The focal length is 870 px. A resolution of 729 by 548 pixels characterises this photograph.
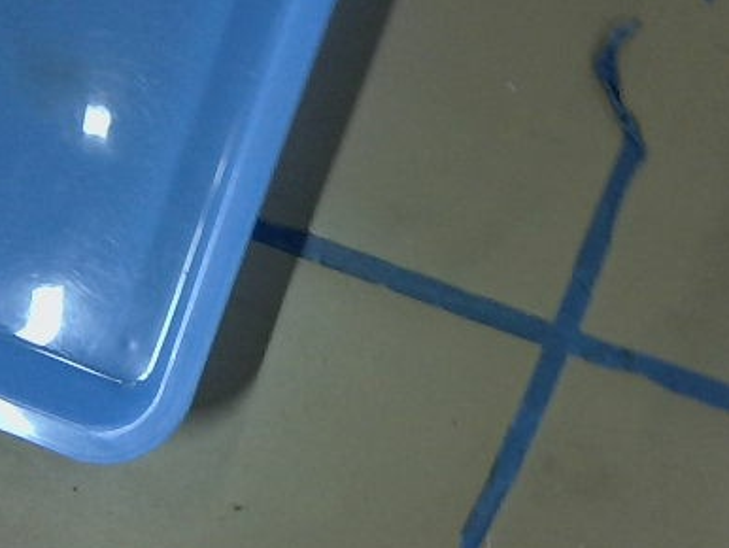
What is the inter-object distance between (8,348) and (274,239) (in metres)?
0.118

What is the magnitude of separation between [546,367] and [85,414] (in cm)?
17.3

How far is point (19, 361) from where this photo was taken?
35.0cm

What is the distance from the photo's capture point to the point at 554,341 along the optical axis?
0.327 meters

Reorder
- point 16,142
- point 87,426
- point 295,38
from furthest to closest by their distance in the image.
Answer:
1. point 16,142
2. point 87,426
3. point 295,38

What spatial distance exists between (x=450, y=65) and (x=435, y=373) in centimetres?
11.6

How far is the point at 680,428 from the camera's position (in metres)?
0.324

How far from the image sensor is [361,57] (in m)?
0.325

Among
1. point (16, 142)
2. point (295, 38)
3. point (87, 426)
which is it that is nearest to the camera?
point (295, 38)

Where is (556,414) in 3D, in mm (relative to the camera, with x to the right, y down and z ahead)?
(73, 54, 330)

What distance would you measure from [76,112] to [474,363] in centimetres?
18.2

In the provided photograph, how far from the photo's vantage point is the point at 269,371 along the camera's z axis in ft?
1.127

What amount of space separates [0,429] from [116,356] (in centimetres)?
5.9

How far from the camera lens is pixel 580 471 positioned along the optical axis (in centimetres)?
33.1

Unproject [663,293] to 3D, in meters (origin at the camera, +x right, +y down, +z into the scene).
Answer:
(0.111, 0.007, 0.319)

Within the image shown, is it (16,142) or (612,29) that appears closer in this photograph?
(612,29)

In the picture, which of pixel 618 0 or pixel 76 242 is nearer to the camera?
pixel 618 0

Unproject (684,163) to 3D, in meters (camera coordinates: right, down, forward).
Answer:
(0.117, -0.040, 0.313)

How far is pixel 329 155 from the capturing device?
33.1cm

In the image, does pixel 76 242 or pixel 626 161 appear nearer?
pixel 626 161

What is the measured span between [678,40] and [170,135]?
0.192 m

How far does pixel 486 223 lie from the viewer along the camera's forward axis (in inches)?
12.80

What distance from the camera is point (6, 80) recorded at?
34.6 cm
